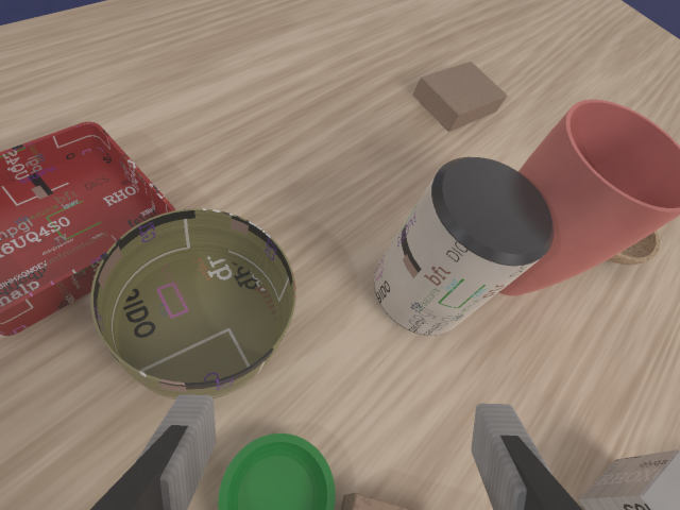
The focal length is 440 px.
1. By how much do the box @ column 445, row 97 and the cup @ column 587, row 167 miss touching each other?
roughly 0.116 m
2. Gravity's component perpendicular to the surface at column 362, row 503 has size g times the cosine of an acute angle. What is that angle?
roughly 1 degree
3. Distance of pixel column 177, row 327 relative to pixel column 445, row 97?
roughly 0.324 m
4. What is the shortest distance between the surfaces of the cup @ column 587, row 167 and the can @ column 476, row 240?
roughly 0.005 m
